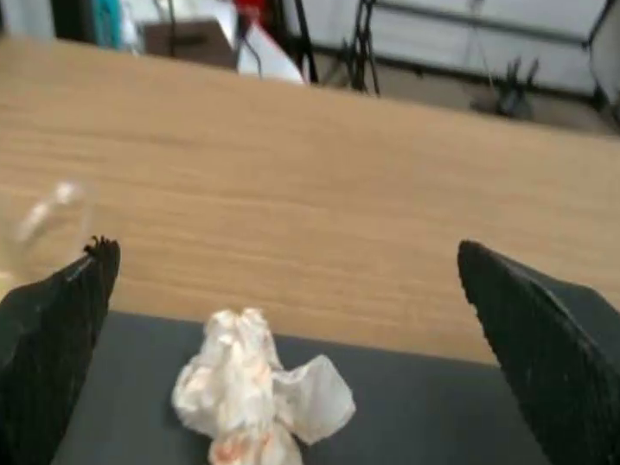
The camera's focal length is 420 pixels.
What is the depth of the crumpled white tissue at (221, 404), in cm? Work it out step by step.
True size ≈ 5.2 cm
Opposite edges: (176, 379), (299, 447)
Apparent size = √((299 − 176)² + (447 − 379)²) = 141 px
Distance from the camera = focal length × true size ÷ apparent size = 420 × 5.2 ÷ 141 = 15.5 cm
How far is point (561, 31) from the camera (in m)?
2.468
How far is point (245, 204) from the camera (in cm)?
27.3
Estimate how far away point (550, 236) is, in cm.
29.2
